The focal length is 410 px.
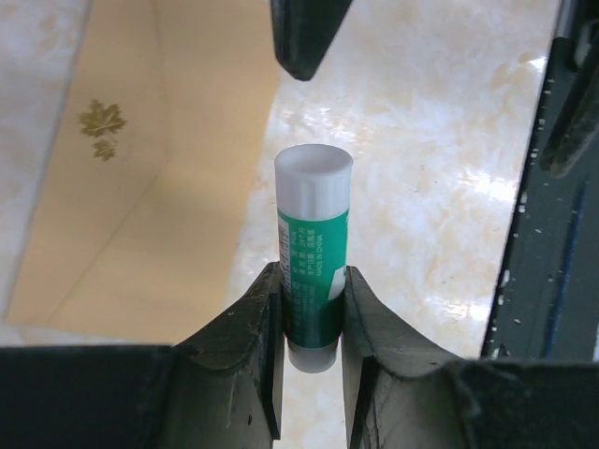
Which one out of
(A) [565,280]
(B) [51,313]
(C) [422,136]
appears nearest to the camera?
(B) [51,313]

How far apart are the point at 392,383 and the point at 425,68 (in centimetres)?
28.8

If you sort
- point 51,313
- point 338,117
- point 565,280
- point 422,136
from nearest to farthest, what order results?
point 51,313 < point 338,117 < point 422,136 < point 565,280

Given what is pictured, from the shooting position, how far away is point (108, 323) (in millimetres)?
234

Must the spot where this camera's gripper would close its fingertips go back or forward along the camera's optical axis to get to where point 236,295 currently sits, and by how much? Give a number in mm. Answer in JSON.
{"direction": "forward", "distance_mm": 108}

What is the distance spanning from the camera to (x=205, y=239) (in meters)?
0.249

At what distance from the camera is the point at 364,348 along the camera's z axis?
7.8 cm

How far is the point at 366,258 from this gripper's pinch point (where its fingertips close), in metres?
0.141

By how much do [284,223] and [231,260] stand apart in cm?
15.8

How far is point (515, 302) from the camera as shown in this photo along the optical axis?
1.068ft

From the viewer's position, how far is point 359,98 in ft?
0.911

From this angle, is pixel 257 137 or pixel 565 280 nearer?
pixel 257 137

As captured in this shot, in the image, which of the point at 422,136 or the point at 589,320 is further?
the point at 589,320

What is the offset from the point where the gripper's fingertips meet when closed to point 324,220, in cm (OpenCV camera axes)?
(0.1, -2.0, -5.0)

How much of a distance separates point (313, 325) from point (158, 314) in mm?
153

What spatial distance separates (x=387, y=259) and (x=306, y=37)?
8.66 inches

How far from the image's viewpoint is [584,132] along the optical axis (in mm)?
59

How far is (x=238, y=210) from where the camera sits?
254 millimetres

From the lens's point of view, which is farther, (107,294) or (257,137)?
(257,137)

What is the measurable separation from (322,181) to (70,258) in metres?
0.188

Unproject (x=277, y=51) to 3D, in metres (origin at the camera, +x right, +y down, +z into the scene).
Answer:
(-0.005, -0.037, 0.087)

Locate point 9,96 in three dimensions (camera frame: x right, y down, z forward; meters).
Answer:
(-0.153, -0.068, 0.216)

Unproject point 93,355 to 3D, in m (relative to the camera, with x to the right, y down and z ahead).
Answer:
(-0.017, 0.011, 0.034)

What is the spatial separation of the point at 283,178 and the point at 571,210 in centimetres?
33.9

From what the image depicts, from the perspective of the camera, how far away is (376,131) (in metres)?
0.282

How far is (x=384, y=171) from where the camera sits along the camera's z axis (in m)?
0.286

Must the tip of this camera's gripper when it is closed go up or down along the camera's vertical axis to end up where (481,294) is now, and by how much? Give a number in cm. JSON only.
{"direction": "down", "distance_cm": 3.6}
